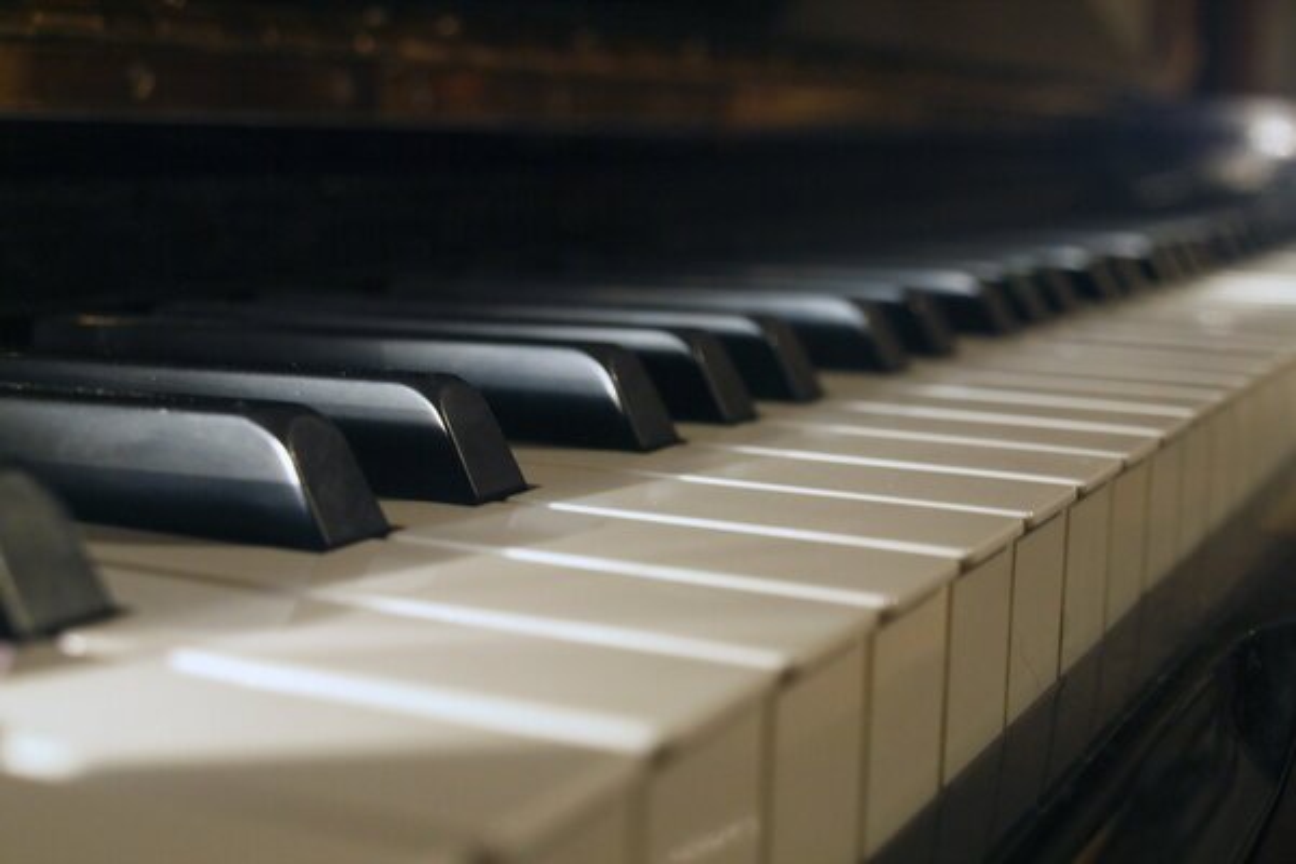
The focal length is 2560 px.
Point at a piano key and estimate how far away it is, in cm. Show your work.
Pixel: (493, 370)
Edge pixels: (39, 322), (662, 405)
Size in pixels = sqrt((662 - 39)**2 + (405 - 322)**2) = 629 px
True size ~ 8.0 cm
Depth = focal length * true size / size in pixels = 2560 * 8.0 / 629 = 32.6 cm
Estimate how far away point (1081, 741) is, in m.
0.296
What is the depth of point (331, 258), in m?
0.425
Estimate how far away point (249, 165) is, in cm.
40.3
